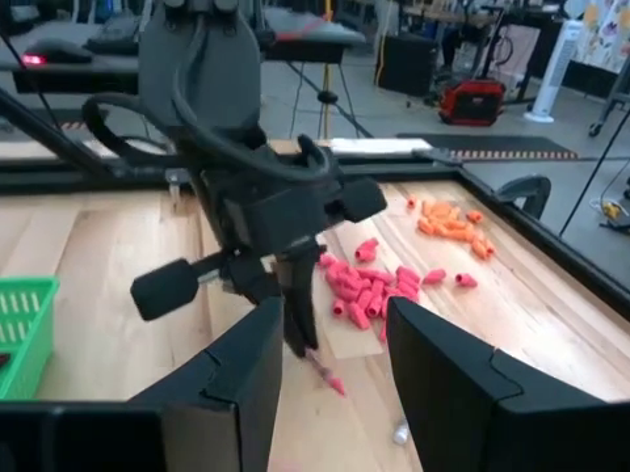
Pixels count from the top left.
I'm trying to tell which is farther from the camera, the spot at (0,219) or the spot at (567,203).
the spot at (567,203)
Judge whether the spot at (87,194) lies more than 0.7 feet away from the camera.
yep
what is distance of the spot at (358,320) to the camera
about 1.2 feet
